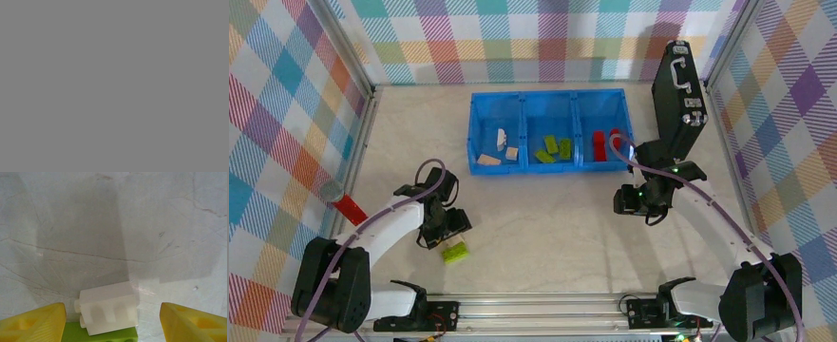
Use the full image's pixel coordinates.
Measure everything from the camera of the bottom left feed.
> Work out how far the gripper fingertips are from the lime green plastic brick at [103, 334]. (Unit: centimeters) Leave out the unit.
3
